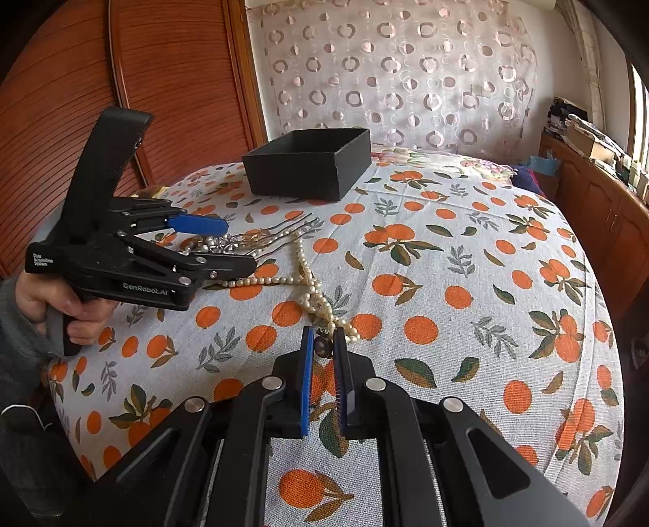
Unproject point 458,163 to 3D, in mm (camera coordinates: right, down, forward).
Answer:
(674, -551, 1026)

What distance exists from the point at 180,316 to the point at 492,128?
221.7cm

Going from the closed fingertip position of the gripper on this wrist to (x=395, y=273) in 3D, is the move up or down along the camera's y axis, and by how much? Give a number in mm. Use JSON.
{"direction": "up", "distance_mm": 37}

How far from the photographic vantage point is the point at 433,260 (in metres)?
0.18

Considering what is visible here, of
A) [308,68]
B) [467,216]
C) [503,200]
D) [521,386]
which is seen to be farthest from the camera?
[308,68]

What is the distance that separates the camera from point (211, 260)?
158 millimetres

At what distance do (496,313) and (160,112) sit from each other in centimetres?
118.2

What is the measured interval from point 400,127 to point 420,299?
207.1 centimetres

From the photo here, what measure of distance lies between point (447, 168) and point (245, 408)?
1199 mm

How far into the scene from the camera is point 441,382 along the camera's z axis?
0.12 meters

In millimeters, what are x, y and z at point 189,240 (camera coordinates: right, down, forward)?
(-152, -38, 254)

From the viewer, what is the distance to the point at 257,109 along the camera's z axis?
1929mm

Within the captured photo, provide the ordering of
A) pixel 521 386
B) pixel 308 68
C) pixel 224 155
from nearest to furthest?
pixel 521 386
pixel 224 155
pixel 308 68

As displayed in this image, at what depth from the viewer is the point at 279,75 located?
66.75 inches

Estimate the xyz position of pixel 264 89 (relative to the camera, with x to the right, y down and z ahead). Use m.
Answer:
(-0.549, -1.727, 1.828)

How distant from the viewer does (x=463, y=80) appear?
1229 millimetres

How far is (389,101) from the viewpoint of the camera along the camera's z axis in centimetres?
160.5

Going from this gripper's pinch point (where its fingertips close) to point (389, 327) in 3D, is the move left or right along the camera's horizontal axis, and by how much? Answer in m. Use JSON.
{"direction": "right", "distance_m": 0.040}

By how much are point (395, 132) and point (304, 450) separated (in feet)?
7.17

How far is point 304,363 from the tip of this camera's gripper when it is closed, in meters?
0.04

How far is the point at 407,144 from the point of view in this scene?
1813mm

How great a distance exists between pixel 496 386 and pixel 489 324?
0.04m

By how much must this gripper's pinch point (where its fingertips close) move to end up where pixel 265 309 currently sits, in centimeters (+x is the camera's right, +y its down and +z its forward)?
(-4.1, -1.1, 4.1)

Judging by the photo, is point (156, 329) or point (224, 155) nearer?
point (156, 329)

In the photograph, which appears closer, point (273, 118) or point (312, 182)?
point (312, 182)

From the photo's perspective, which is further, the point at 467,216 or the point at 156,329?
the point at 467,216

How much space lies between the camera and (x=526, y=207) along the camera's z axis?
0.23 m
